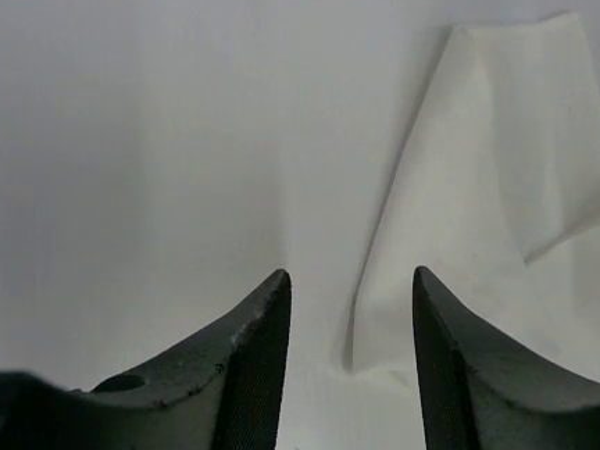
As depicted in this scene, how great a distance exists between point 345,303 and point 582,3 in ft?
1.212

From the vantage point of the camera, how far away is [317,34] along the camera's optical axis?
28.2 cm

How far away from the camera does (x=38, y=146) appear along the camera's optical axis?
0.675ft

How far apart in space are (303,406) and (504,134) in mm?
229

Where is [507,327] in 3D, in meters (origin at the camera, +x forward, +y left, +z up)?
(0.341, -0.134, -0.066)

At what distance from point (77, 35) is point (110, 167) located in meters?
0.053

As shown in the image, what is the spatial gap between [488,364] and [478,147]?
0.928ft

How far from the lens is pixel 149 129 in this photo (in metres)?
0.229

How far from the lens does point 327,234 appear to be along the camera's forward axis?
27.2 cm

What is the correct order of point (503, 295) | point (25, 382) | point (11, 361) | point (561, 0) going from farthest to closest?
point (561, 0) → point (503, 295) → point (11, 361) → point (25, 382)

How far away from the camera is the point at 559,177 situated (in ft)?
1.295

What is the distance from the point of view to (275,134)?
26.2cm

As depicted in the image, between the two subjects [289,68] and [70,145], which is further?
[289,68]

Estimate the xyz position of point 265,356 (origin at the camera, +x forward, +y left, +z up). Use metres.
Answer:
(0.112, 0.007, -0.026)

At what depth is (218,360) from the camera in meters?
0.089

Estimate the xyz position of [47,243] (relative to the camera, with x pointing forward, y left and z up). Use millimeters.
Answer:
(204, 90, -7)

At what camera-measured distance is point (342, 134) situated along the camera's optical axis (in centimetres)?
28.4

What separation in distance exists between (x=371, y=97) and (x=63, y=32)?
15.5 centimetres

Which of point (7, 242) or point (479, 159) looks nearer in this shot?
point (7, 242)

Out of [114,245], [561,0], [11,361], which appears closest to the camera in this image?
[11,361]

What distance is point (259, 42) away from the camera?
0.860 feet

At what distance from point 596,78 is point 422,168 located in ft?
0.813
